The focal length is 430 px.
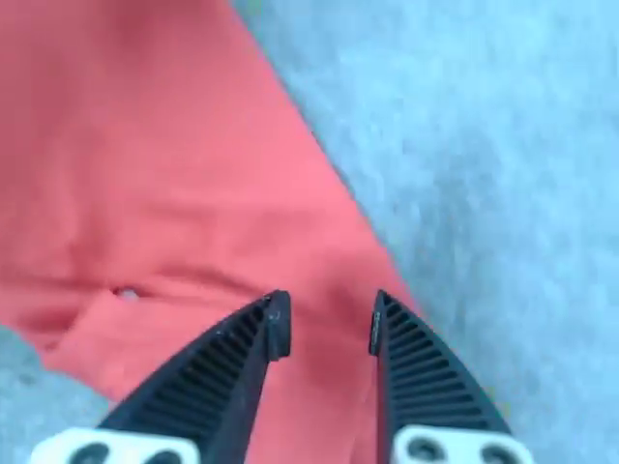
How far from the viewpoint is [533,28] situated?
0.235 meters

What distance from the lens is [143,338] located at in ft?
0.576

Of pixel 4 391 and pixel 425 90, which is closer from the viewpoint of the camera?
pixel 4 391

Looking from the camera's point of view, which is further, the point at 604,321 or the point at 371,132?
the point at 604,321

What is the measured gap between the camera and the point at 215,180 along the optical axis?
0.186 m

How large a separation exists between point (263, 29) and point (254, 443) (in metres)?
0.183

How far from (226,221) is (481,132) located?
0.451 ft

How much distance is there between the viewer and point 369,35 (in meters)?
0.209

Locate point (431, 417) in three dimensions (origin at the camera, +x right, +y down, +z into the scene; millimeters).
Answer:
(22, 35, 84)

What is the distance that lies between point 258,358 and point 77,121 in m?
0.127

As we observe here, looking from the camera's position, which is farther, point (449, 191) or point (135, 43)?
point (449, 191)

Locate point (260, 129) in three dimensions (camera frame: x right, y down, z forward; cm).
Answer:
(-2.6, -4.5, 19.2)

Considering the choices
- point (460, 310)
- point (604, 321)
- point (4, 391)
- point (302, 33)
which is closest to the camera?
point (4, 391)

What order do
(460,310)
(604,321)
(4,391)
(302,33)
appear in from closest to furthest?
(4,391) → (302,33) → (460,310) → (604,321)

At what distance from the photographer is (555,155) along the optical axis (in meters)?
0.239

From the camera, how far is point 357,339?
0.204 meters

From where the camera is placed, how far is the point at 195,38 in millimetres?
186

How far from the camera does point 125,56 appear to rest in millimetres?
178

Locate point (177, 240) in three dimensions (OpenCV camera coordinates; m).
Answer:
(-0.059, 0.003, 0.182)

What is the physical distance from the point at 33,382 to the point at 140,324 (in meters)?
0.046

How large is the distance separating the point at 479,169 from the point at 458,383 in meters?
0.158

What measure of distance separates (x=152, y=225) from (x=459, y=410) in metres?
0.139

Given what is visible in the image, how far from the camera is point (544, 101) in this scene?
23.7cm
